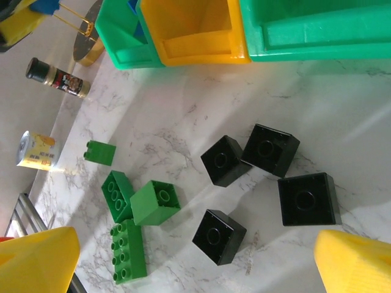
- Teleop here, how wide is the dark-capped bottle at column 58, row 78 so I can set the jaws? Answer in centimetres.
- Best guess: 3.6 centimetres.
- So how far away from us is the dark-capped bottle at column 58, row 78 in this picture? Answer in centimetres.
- That's 45.4 centimetres.
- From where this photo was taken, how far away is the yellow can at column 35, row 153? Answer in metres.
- It's about 0.484 metres away.
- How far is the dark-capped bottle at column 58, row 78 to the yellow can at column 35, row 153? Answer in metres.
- Somewhere around 0.159 metres.
